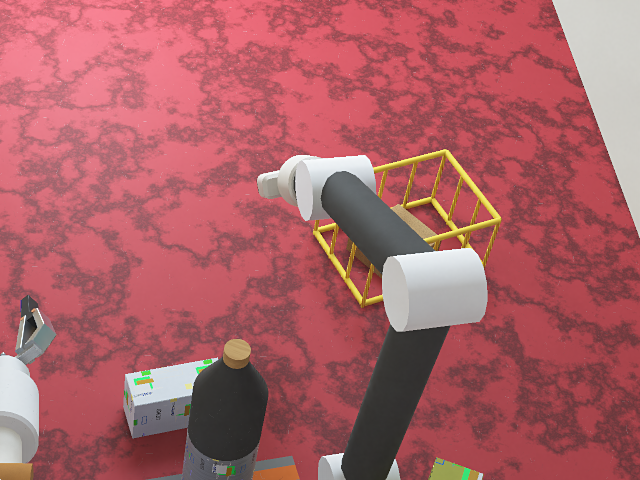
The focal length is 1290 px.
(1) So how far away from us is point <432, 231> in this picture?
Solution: approximately 6.6 ft
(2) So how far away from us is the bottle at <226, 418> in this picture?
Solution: approximately 4.8 ft
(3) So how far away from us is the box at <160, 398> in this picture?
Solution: approximately 5.5 ft
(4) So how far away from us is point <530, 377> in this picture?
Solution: approximately 6.2 ft
